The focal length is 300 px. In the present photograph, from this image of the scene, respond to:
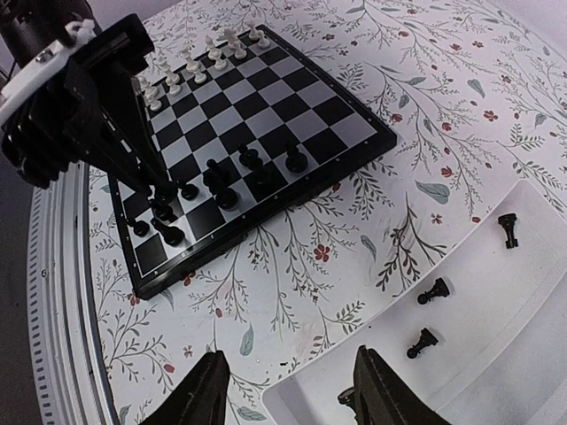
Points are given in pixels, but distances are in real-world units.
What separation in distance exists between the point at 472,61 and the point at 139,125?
0.38 m

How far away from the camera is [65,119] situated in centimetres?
7.5

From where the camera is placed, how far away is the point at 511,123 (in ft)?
0.83

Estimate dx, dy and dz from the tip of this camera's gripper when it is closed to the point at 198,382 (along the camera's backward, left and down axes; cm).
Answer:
(2.1, 2.5, -0.5)

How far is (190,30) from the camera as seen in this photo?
1.525 feet

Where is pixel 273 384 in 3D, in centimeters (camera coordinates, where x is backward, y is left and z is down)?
(-20.6, 0.9, 13.4)

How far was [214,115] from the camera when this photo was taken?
317 mm

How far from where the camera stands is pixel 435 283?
0.661 feet

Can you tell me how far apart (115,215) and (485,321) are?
1.186ft

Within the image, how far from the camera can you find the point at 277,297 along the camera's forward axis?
9.29 inches

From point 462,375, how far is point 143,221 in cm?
30.8

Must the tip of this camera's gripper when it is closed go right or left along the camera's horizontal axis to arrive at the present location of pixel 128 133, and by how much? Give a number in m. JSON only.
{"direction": "left", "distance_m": 0.091}

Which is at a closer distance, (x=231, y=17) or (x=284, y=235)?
(x=284, y=235)

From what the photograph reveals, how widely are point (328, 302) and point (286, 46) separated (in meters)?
0.31

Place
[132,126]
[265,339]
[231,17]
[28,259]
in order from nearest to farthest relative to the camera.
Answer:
1. [132,126]
2. [265,339]
3. [28,259]
4. [231,17]

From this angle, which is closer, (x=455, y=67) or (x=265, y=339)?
(x=265, y=339)

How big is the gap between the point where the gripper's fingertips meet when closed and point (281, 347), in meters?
0.14

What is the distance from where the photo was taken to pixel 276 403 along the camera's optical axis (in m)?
0.20

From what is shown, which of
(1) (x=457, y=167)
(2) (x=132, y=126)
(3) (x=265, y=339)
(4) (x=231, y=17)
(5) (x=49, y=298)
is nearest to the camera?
(2) (x=132, y=126)

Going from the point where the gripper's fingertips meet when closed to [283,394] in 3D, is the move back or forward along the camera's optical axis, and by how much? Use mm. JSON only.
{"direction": "forward", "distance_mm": 107}

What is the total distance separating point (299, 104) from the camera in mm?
297

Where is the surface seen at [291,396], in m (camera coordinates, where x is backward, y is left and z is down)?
(-0.198, -0.005, 0.140)

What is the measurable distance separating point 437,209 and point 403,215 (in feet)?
0.10

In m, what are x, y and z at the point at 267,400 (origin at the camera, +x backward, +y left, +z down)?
(-0.198, 0.013, 0.144)

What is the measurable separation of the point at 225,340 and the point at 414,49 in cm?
39.3

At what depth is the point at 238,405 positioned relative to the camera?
20.3cm

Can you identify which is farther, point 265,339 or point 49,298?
point 49,298
